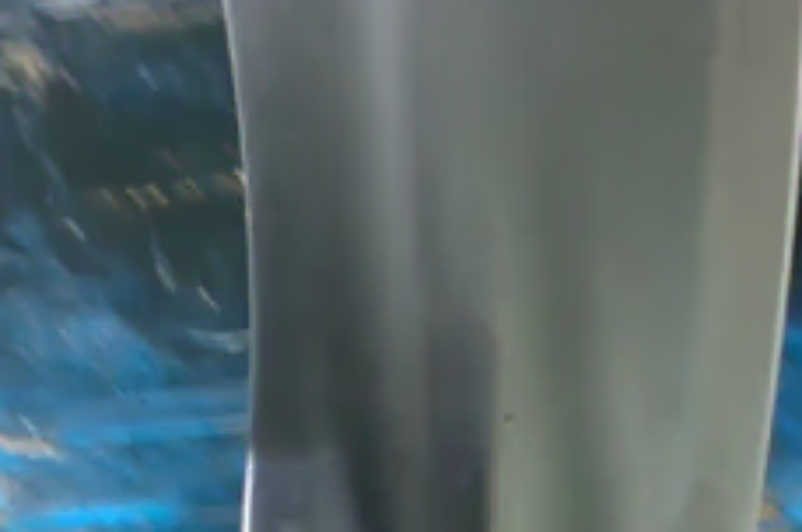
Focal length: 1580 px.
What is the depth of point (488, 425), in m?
0.254
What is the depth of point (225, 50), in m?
0.232
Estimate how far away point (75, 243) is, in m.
0.255
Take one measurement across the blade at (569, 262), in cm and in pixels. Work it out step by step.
Actual span ~ 8.5 cm
Endpoints: (253, 262), (786, 262)
Apparent span = 786 - 253 = 533 px
